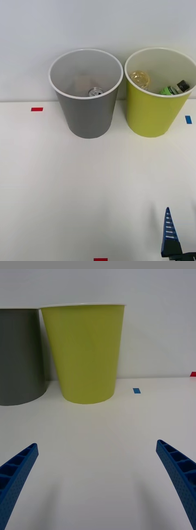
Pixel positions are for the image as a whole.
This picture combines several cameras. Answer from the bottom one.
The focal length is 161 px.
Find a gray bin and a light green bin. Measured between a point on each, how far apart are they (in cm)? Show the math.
Gray bin: pixel (18, 356), depth ≈ 37.7 cm
Light green bin: pixel (85, 352), depth ≈ 35.3 cm
Offset in the image plane ≈ 16.0 cm
Depth offset = 37.7 − 35.3 = 2.4 cm
Total distance = √(offset in the image plane² + depth offset²) = √(16.0² + 2.4²) = 16.2 cm
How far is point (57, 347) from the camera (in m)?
0.365
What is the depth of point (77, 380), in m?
0.392
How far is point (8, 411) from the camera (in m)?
0.405
